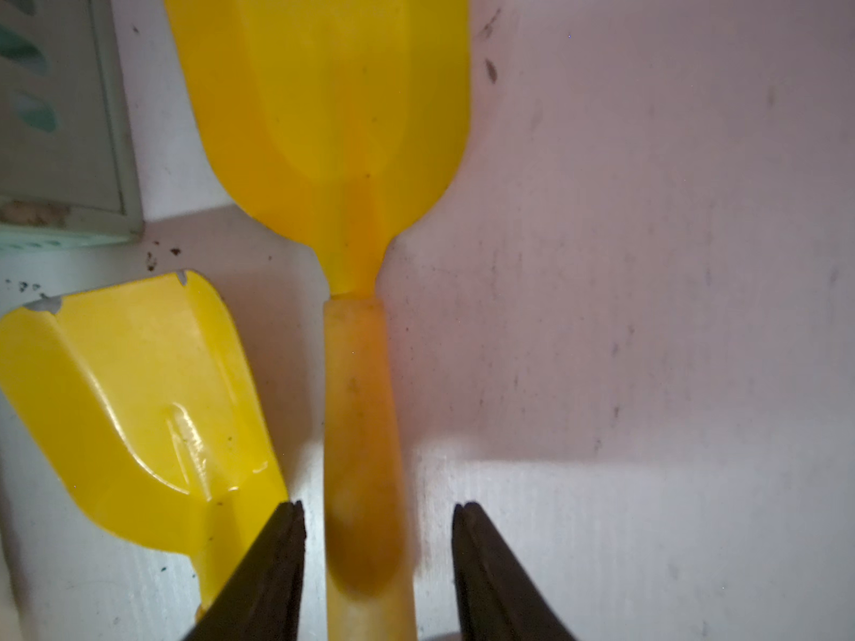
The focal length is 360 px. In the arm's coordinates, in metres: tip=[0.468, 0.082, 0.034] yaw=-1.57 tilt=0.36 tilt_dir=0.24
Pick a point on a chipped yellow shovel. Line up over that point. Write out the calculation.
Chipped yellow shovel: at (133, 400)
Going straight down, the gripper lands at: (394, 476)
Gap right in the image ≈ -0.083 m
Gap up in the image ≈ 0.024 m
Image right, in the arm's axes = (cos(yaw), sin(yaw)) = (cos(-1.57), sin(-1.57)) = (0.001, -1.000)
Image up, in the arm's axes = (-sin(yaw), cos(yaw)) = (1.000, 0.001)
Move = gap right × image right + gap up × image up = -0.083 × (0.001, -1.000) + 0.024 × (1.000, 0.001) = (0.024, 0.083) m
Target = tip + move = (0.468, 0.082) + (0.024, 0.083) = (0.492, 0.165) m
Length of the move = √(0.024² + 0.083²) = 0.086 m
Lined up to begin with (within 0.02 m)? 0.086 ≥ 0.02, so no
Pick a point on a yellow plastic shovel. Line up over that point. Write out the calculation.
Yellow plastic shovel: at (356, 139)
Going straight down, the gripper lands at: (394, 476)
Gap right in the image ≈ -0.010 m
Gap up in the image ≈ 0.095 m
Image right, in the arm's axes = (cos(yaw), sin(yaw)) = (cos(-1.57), sin(-1.57)) = (0.001, -1.000)
Image up, in the arm's axes = (-sin(yaw), cos(yaw)) = (1.000, 0.001)
Move = gap right × image right + gap up × image up = -0.010 × (0.001, -1.000) + 0.095 × (1.000, 0.001) = (0.095, 0.010) m
Target = tip + move = (0.468, 0.082) + (0.095, 0.010) = (0.563, 0.092) m
Length of the move = √(0.095² + 0.010²) = 0.096 m
Lined up to begin with (within 0.02 m)? 0.096 ≥ 0.02, so no
